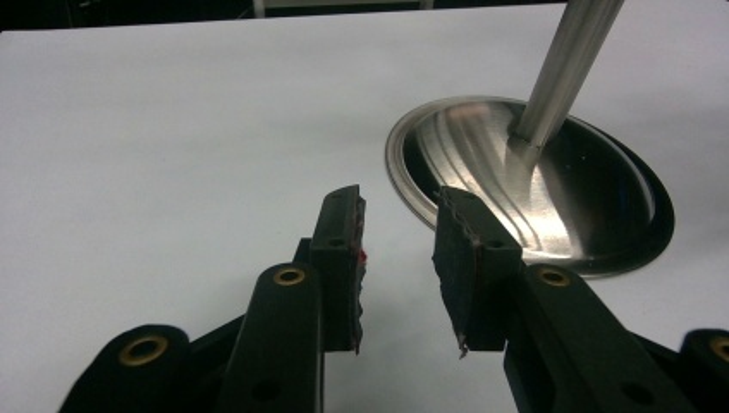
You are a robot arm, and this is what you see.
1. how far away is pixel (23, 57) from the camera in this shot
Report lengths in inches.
10.2
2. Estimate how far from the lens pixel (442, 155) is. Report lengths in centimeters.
20.2
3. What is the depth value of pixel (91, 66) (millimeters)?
257
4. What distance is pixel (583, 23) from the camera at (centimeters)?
14.7
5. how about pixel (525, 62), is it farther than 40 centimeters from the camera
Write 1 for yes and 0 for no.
0
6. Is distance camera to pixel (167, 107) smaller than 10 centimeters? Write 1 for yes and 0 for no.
0
